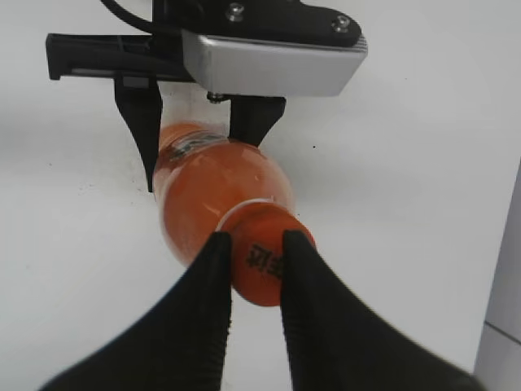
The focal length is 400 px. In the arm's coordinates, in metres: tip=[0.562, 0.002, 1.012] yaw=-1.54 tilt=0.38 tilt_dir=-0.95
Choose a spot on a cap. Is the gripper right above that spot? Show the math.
Cap: pixel (260, 269)
Going straight down, the gripper lands at: (258, 264)
Offset right in the image ~ -0.002 m
Offset up in the image ~ 0.002 m
Image right, in the arm's axes = (cos(yaw), sin(yaw)) = (cos(-1.54), sin(-1.54)) = (0.031, -1.000)
Image up, in the arm's axes = (-sin(yaw), cos(yaw)) = (1.000, 0.031)
Move = offset right * image right + offset up * image up = -0.002 * (0.031, -1.000) + 0.002 * (1.000, 0.031) = (0.002, 0.002) m
Goal = tip + move = (0.562, 0.002) + (0.002, 0.002) = (0.564, 0.004) m
Distance to move = sqrt(0.002**2 + 0.002**2) = 0.003 m
Lined up (within 0.02 m)? 0.003 < 0.02, so yes
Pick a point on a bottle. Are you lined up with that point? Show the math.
Bottle: pixel (212, 195)
Going straight down, the gripper lands at: (258, 264)
Offset right in the image ~ -0.007 m
Offset up in the image ~ 0.014 m
Image right, in the arm's axes = (cos(yaw), sin(yaw)) = (cos(-1.54), sin(-1.54)) = (0.031, -1.000)
Image up, in the arm's axes = (-sin(yaw), cos(yaw)) = (1.000, 0.031)
Move = offset right * image right + offset up * image up = -0.007 * (0.031, -1.000) + 0.014 * (1.000, 0.031) = (0.014, 0.007) m
Goal = tip + move = (0.562, 0.002) + (0.014, 0.007) = (0.576, 0.009) m
Distance to move = sqrt(0.014**2 + 0.007**2) = 0.016 m
Lined up (within 0.02 m)? 0.016 < 0.02, so yes
